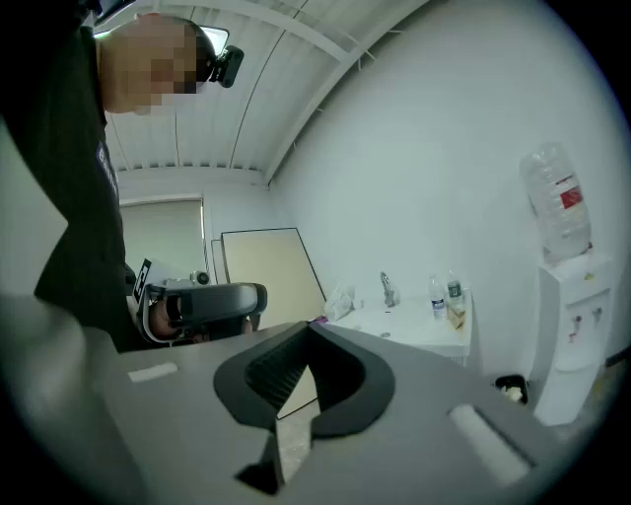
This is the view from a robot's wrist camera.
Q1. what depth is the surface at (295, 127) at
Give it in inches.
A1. About 56.1 in.

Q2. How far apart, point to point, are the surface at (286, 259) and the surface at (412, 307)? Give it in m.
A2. About 1.298 m.

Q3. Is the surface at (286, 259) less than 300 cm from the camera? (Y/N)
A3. Y.

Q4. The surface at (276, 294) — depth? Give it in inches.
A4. About 57.2 in.

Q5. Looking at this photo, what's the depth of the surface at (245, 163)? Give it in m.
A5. About 1.979 m.

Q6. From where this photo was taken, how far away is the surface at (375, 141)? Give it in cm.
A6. About 93.2 cm.

